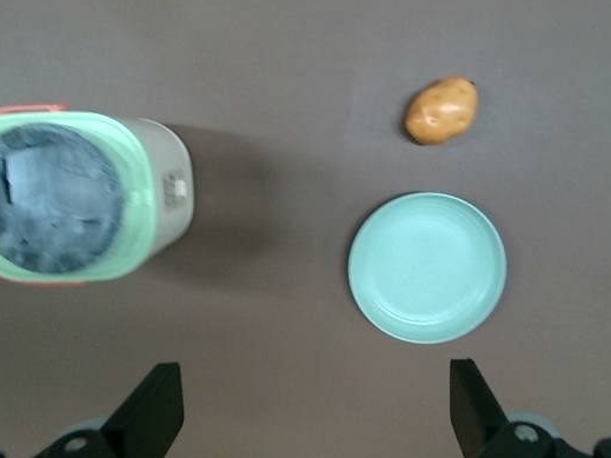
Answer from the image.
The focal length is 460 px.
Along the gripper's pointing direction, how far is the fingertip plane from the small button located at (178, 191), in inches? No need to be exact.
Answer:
14
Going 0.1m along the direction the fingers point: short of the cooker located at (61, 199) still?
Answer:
yes
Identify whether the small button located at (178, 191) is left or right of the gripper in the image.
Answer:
left
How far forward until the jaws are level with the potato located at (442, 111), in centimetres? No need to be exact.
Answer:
38
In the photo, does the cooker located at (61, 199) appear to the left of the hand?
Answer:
yes
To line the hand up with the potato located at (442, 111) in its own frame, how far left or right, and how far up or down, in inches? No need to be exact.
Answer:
5 right and 4 up
